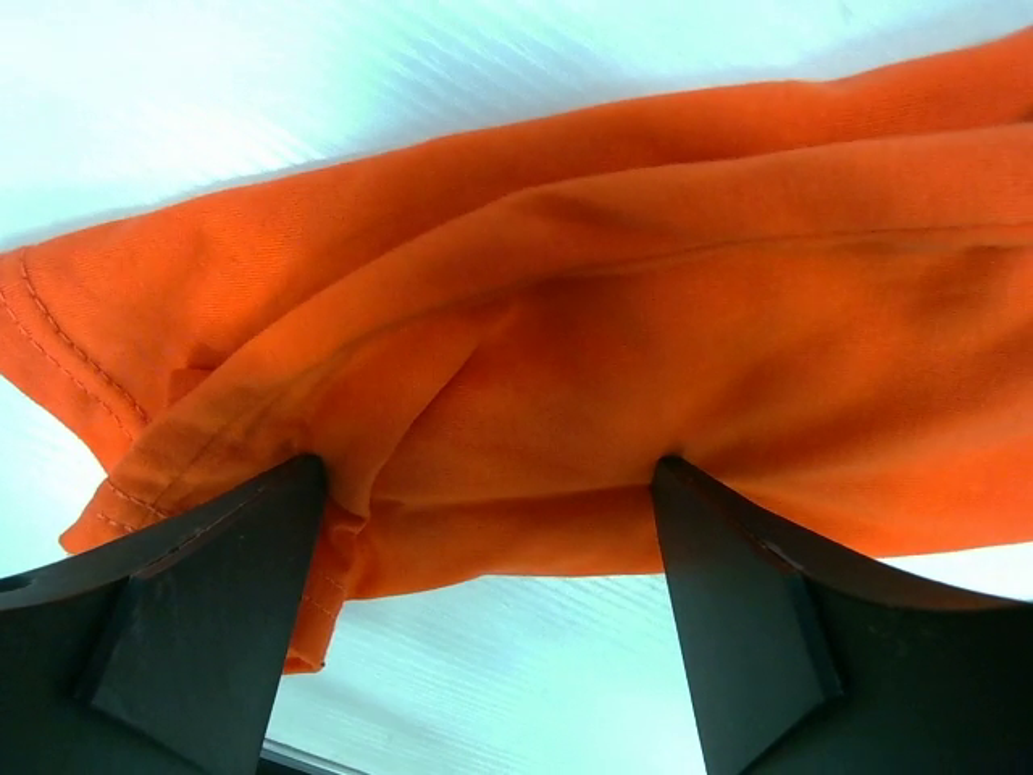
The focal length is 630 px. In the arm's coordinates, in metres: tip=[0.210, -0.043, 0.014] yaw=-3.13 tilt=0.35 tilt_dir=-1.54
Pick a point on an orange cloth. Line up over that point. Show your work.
Orange cloth: at (762, 281)
Spot straight below the gripper: (486, 469)
Error right in the picture ≈ 0.055 m
Error up in the picture ≈ 0.048 m
Picture right, in the arm's axes = (cos(yaw), sin(yaw)) = (cos(-3.13), sin(-3.13)) = (-1.000, -0.012)
Picture up, in the arm's axes = (-sin(yaw), cos(yaw)) = (0.012, -1.000)
Move = error right × picture right + error up × picture up = 0.055 × (-1.000, -0.012) + 0.048 × (0.012, -1.000) = (-0.054, -0.049) m
Target = tip + move = (0.210, -0.043) + (-0.054, -0.049) = (0.156, -0.092) m
Length of the move = √((-0.054)² + (-0.049)²) = 0.073 m
Lined up already (within 0.02 m)? 0.073 ≥ 0.02, so no
